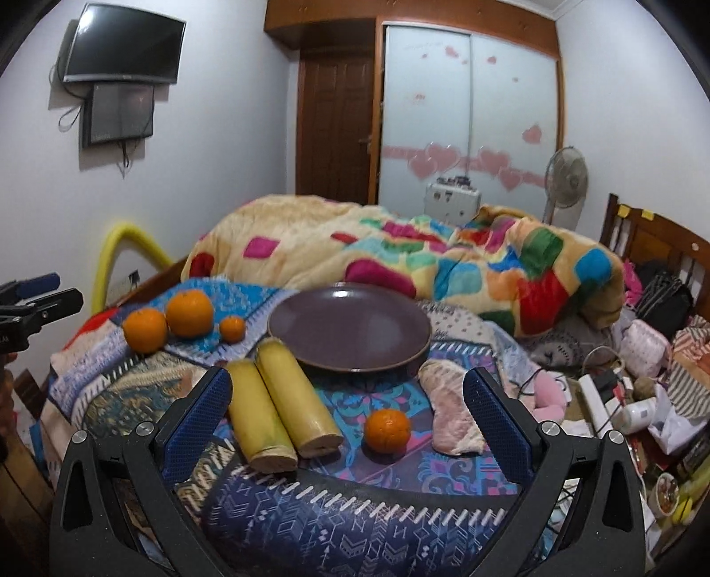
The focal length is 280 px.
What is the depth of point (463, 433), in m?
0.188
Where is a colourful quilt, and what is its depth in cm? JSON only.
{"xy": [523, 273], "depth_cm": 59.7}
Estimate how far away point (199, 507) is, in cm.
12.6
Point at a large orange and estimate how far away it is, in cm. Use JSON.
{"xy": [188, 311], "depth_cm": 29.2}
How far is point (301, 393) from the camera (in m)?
0.199
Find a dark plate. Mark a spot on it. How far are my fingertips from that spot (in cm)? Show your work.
Where the fingertips would meet: pixel (349, 370), depth ≈ 12.9 cm
Dark plate: pixel (344, 327), depth ≈ 33.6 cm
Forward = object depth - fingertip depth = 33.6 - 12.9 = 20.7 cm
Right of the fingertips ≈ -0.4 cm
Down from the fingertips ≈ 0.4 cm
Total distance = sqrt(forward^2 + right^2 + down^2) = sqrt(20.7^2 + (-0.4)^2 + 0.4^2) = 20.7 cm
